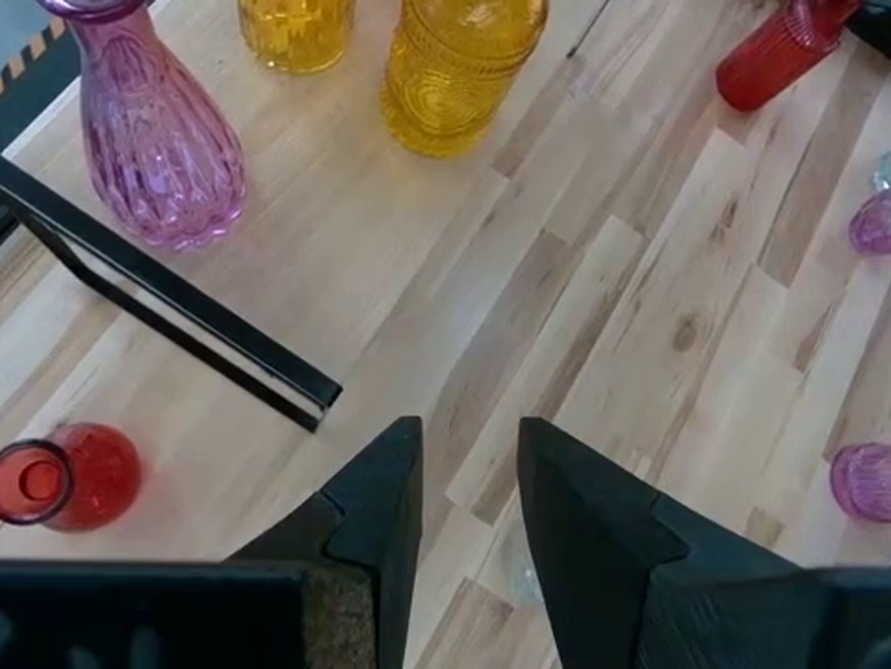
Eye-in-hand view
How far forward until the jaws are level with the red vase located at x=58, y=480? Answer in centimetres.
Answer:
17.3cm.
How do I reposition the tool tip sideways and up or down so it's aimed at the red vase located at x=58, y=480? Answer in centimetres.
Answer:
Left by 20.3cm / down by 12.2cm.
how much further forward from the fingertips to the ribbed pink vase located at x=162, y=140
Answer in centimetres.
Answer:
15.4cm.
In the gripper frame, what is the left/right and up/down move toward the ribbed pink vase located at x=162, y=140? Answer in centimetres.
Answer:
Left by 11.5cm / up by 4.9cm.
How far ahead of the fingertips, in the direction they point, is the yellow vase located at x=466, y=39? Answer in centimetres.
Answer:
18.5cm.
Camera frame question: should the TCP go up or down to point at the yellow vase located at x=466, y=39?
Answer:
Up.
